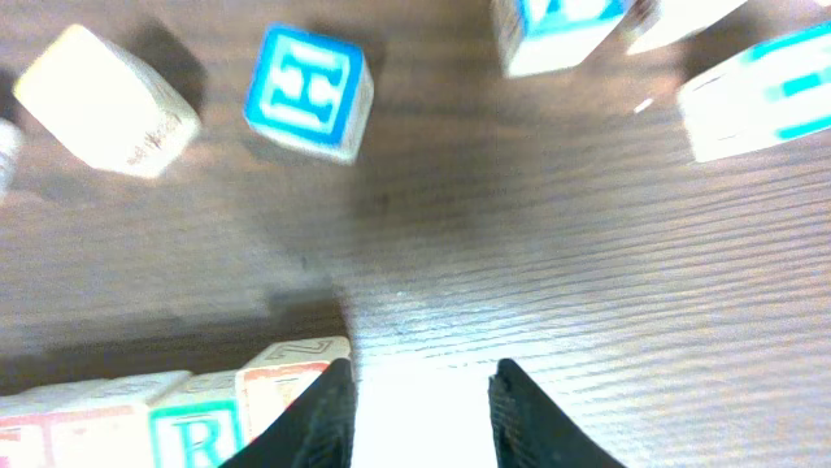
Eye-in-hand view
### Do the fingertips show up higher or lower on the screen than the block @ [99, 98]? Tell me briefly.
In the image, the fingertips appear lower than the block @ [99, 98].

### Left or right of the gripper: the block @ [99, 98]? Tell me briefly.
Should be left.

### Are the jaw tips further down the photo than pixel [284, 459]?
No.

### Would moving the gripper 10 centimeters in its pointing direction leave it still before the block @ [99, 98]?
No.

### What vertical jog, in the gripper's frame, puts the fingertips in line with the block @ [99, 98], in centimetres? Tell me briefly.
Just 5 centimeters up.

